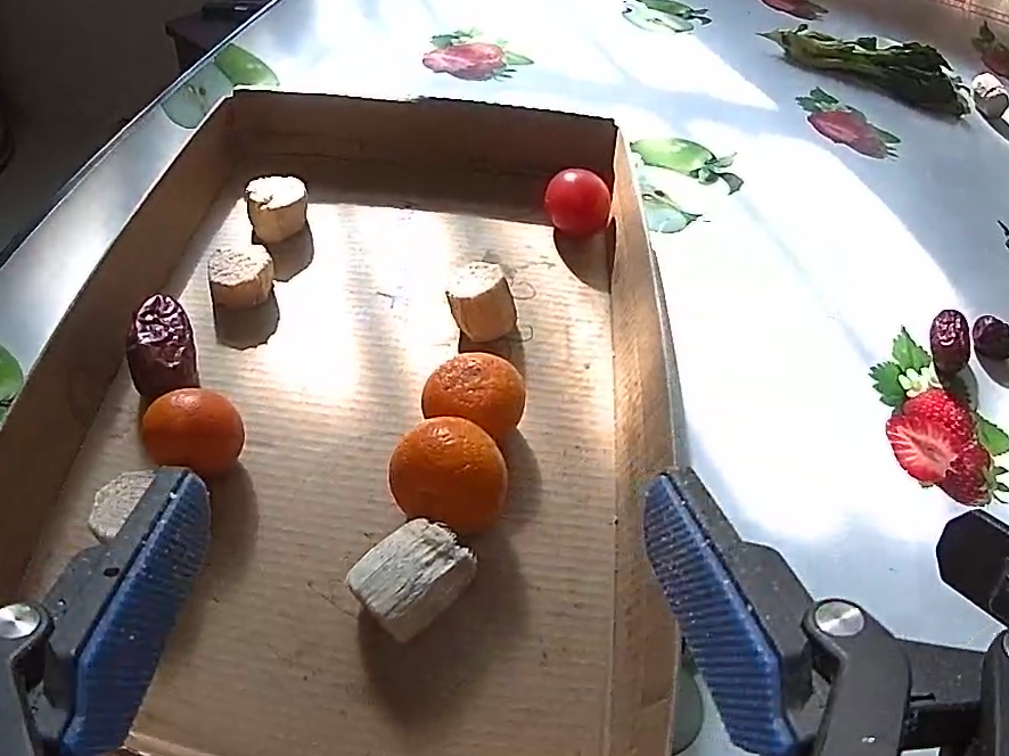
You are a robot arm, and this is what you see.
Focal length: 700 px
Question: Scanning this photo from top to bottom, which of the red date or the red tomato at (577, 200) do you reach last?
Answer: the red date

Question: To bring the camera into contact with one of the red date or the pale stub, which needs less travel?
Answer: the red date

Question: Knock the red tomato at (577, 200) into the pale stub: which way does the pale stub go on camera, left or right?
Answer: right

Question: After mirroring the image left-to-right, would the red tomato at (577, 200) sit to the left or right of the pale stub?
Answer: right

